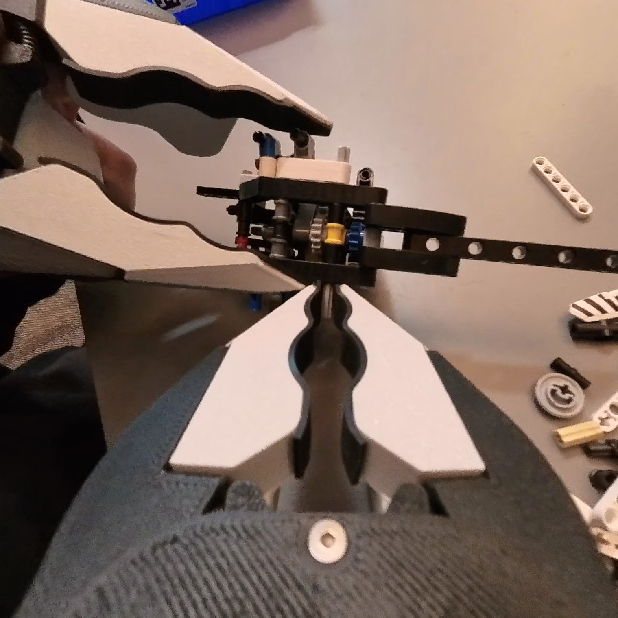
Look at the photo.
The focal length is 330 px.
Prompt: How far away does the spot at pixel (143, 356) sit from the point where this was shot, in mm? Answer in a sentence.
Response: Measured from the camera, the spot at pixel (143, 356) is 193 mm away.

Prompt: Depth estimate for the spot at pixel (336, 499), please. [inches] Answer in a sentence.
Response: The distance from the camera to the spot at pixel (336, 499) is 5.5 in.

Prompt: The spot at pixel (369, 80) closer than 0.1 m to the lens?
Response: no

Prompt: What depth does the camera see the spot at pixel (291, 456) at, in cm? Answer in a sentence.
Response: The spot at pixel (291, 456) appears at a camera distance of 7.0 cm.

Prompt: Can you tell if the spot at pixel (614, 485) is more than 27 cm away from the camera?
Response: no

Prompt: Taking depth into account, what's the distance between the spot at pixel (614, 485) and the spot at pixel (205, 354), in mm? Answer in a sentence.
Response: Measured in 3D, the distance from the spot at pixel (614, 485) to the spot at pixel (205, 354) is 189 mm.

